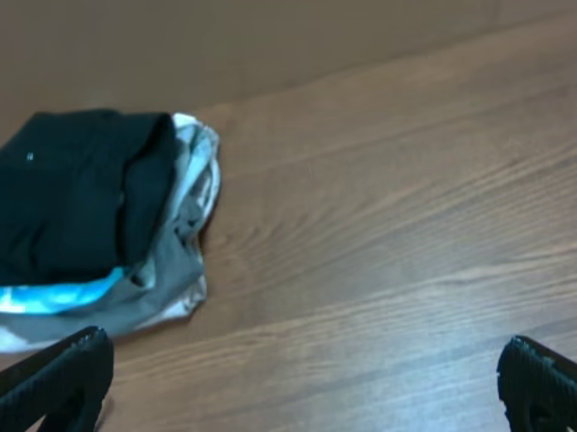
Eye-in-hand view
Query: Ignoring left-right and up-down, how far ahead of the fingers along the tool axis is the black cloth @ <71, 188>?
Result: 29.2 cm
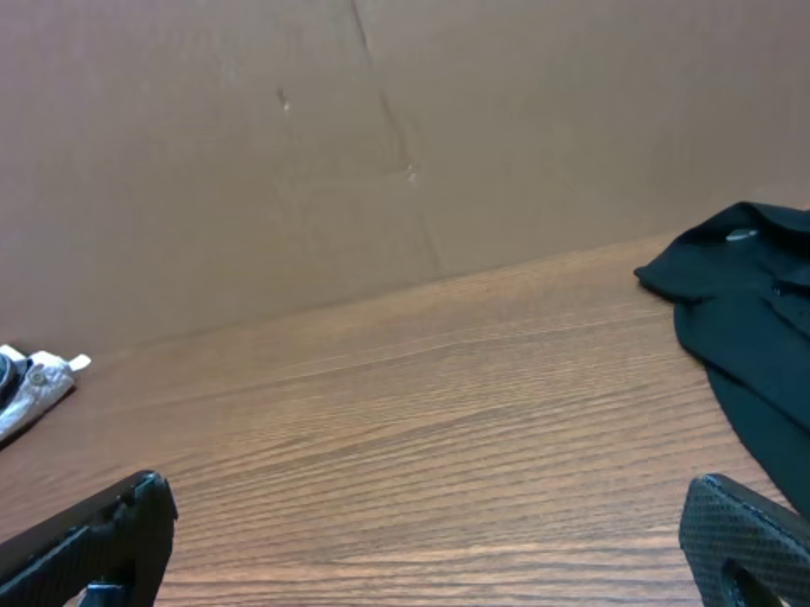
Query: Ignoring left-right and up-down, how far ahead of the fingers along the tool axis is the black cloth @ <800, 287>?
Result: 28.8 cm
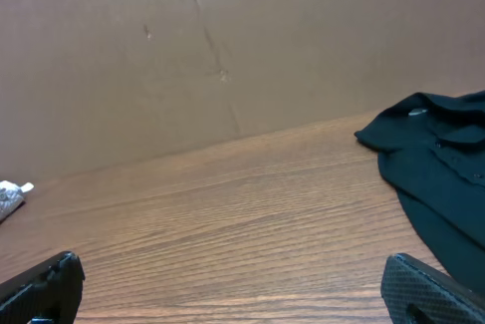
Query: Ignoring left-right and up-down, how far ahead of the fingers along the tool axis is the black cloth @ <452, 143>?
Result: 28.8 cm
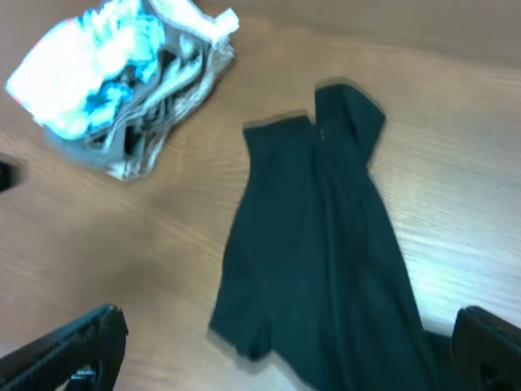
Query: Ignoring left-right and up-down, how far ahead of the fingers along the tool axis is the cloth @ <315, 304>?
Result: 25.0 cm
